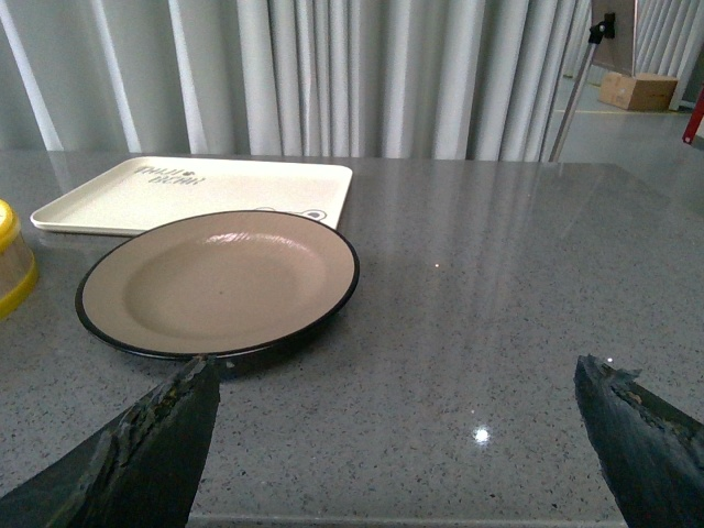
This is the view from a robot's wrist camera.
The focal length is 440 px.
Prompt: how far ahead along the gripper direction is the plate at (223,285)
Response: 0.262 metres.

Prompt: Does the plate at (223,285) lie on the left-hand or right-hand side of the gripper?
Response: Left.

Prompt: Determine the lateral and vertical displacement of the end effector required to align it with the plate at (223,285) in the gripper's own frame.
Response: Left: 0.126 metres, down: 0.143 metres.

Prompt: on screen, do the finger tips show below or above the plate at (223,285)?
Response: Below.

